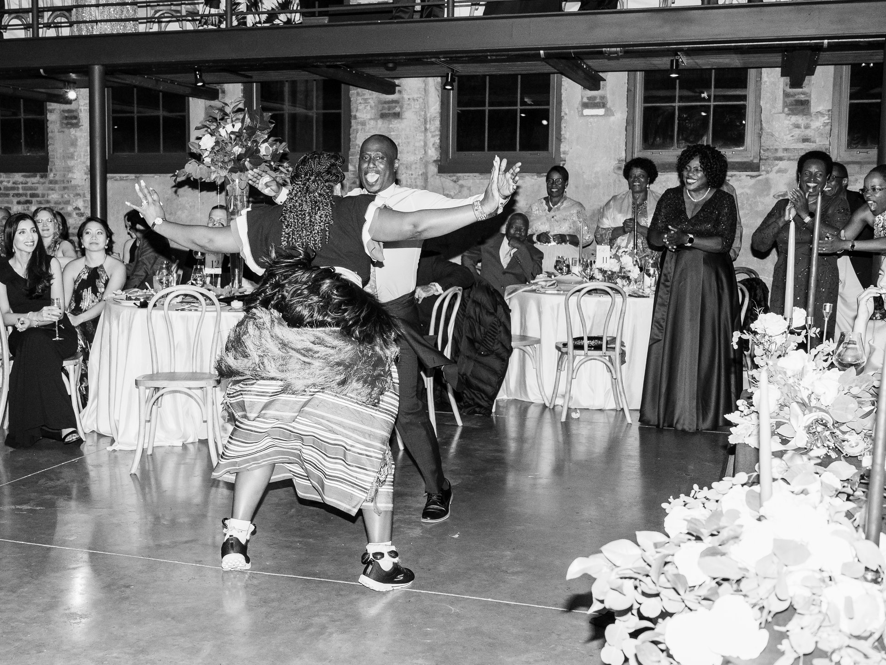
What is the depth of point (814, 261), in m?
2.275
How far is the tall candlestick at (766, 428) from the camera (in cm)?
118.8
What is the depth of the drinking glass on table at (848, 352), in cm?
262.5
